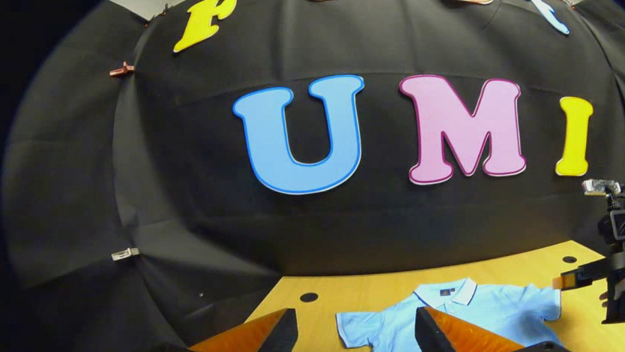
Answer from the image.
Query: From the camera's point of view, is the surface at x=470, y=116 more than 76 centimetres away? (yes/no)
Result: No.
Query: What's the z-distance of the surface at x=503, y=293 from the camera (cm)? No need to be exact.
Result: 38 centimetres.
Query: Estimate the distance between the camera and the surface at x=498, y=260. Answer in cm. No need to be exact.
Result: 53 centimetres.
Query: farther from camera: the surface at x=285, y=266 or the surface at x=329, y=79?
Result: The surface at x=285, y=266.
